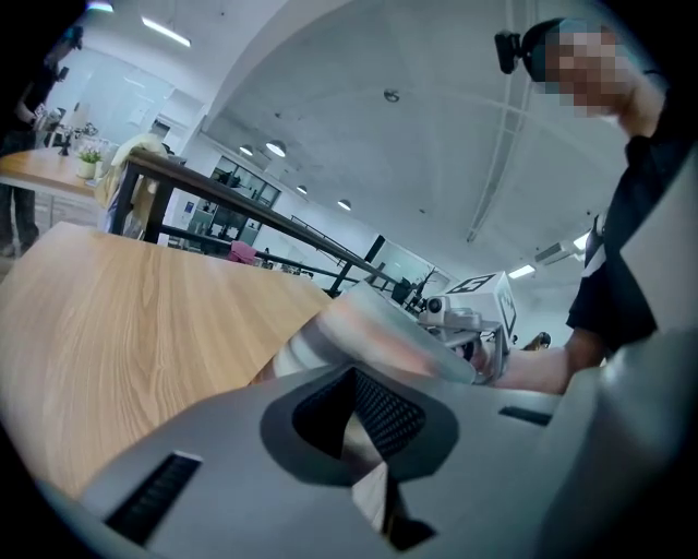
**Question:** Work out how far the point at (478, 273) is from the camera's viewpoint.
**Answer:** 166.4 in

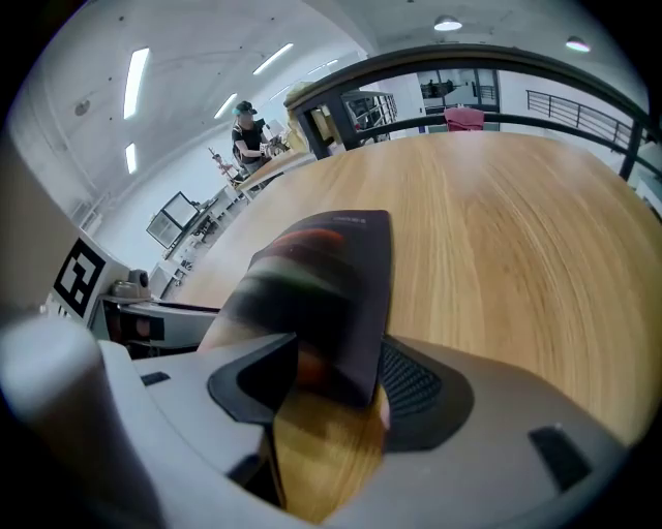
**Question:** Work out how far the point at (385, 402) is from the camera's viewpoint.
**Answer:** 3.1 in

